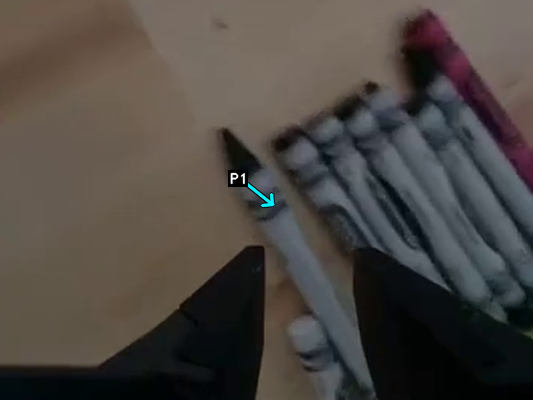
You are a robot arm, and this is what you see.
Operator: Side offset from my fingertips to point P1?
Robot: 0.9 cm left.
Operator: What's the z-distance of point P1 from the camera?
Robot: 12.5 cm.
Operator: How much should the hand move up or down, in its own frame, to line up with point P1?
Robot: 0.8 cm up.
